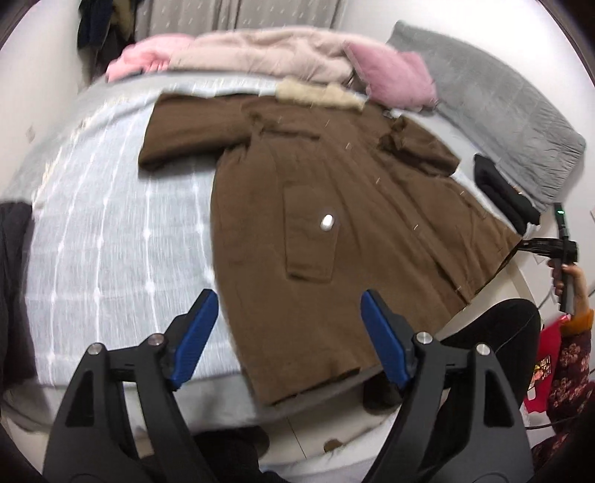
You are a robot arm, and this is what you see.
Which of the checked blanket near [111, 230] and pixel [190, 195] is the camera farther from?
Pixel [190, 195].
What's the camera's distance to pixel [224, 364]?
Around 0.163m.
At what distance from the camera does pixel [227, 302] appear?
Around 0.195m.
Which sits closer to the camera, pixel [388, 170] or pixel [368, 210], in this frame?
Pixel [368, 210].
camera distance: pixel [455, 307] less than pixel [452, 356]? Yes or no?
No.
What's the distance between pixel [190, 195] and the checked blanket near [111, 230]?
Around 0.112m.
